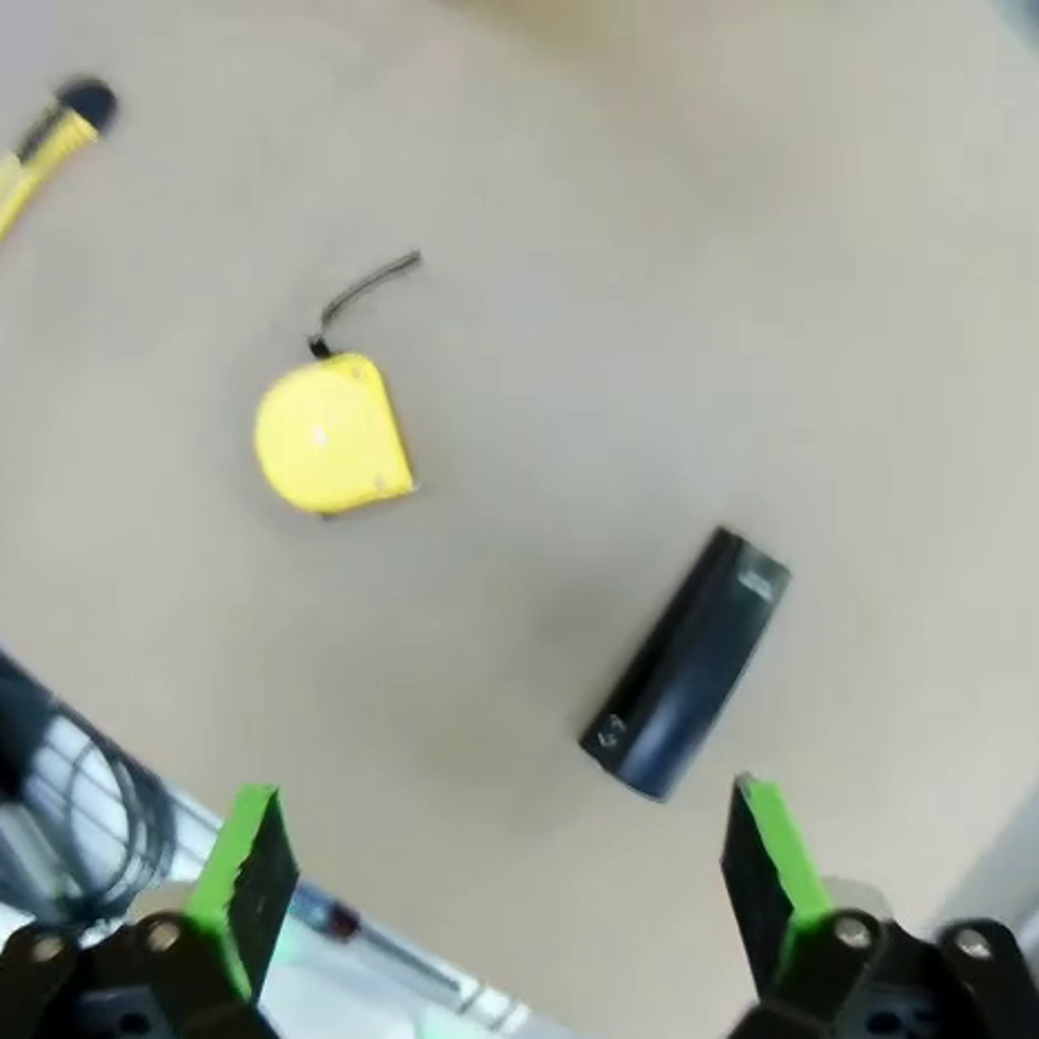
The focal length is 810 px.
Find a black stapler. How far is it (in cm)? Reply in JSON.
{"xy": [684, 659], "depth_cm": 32.2}
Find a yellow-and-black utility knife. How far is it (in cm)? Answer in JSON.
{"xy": [3, 201], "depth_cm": 30.7}
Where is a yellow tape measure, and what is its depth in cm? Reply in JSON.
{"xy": [328, 434], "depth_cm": 31.9}
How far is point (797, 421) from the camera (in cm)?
34.7
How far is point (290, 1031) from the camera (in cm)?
46.0
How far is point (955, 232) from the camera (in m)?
0.34
